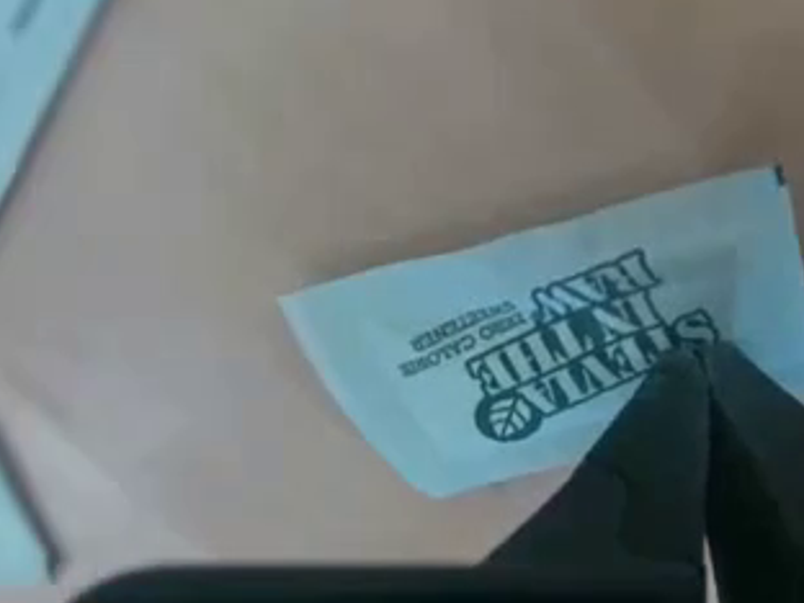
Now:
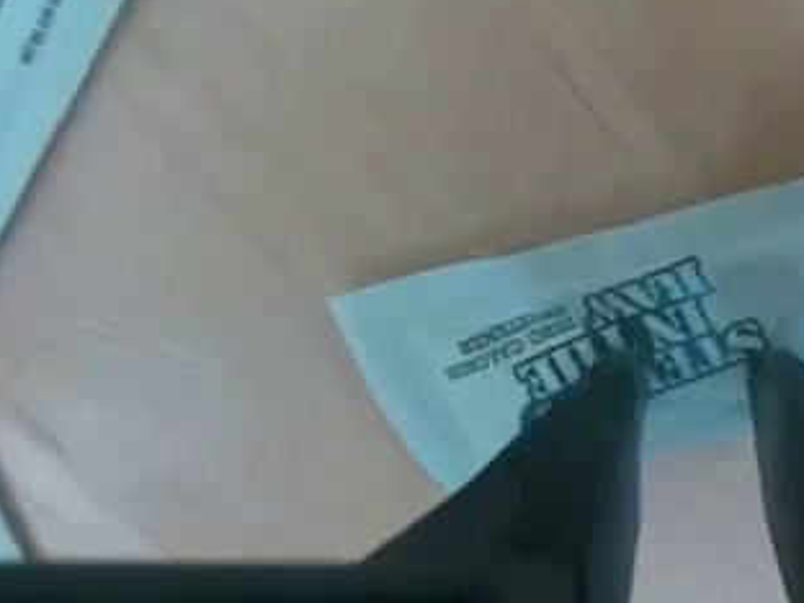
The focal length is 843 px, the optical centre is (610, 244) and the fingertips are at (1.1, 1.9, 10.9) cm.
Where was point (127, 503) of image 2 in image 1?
[126, 474]
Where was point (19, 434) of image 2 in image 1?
[24, 402]
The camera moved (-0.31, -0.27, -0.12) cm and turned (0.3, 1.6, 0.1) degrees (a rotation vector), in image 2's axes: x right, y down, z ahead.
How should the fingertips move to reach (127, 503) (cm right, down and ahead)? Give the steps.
In image 1: (126, 474)
Lens distortion: small
Corrected for the turn = (126, 474) rotated by (-0.3, -1.6, -0.1) degrees = (94, 484)
Disparity in x = 94 − 127 = -33 px
Pixels from centre = 94 − 610 = -516 px
Depth = (focal length × move right − pixels from centre × move ahead) ÷ disparity = (843 × (-0.31) − (-516) × (-0.12)) ÷ (-33) = (-261.33 − 61.92) ÷ (-33) = -323.25 ÷ (-33) = 9.8 cm
Right of the camera = (x − centre x) × depth ÷ focal length = (127 − 610) × 9.8 ÷ 843 = -5.6 cm
Down from the camera = (y − centre y) × depth ÷ focal length = (503 − 244) × 9.8 ÷ 843 = 3.0 cm
Offset = (right, down, depth) − fingertips = (-5.6, 3.0, 9.8) − (1.1, 1.9, 10.9) = (-6.7, 1.1, -1.1) cm
Would closing now pinch that exact spot? no
